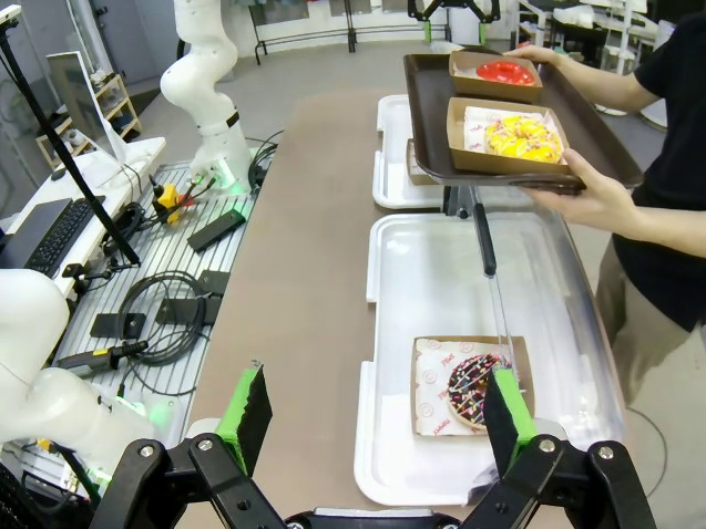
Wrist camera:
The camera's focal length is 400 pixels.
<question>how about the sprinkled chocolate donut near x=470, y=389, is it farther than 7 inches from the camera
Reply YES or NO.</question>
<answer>YES</answer>
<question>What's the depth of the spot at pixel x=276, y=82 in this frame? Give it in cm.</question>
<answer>340.0 centimeters</answer>
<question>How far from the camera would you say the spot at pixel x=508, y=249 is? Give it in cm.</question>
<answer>62.2 centimeters</answer>
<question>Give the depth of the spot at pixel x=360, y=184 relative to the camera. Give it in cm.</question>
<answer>79.1 centimeters</answer>
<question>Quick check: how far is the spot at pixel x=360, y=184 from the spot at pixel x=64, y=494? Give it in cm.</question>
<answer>86.2 centimeters</answer>
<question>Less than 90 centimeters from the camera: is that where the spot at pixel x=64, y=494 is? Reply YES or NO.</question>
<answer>YES</answer>
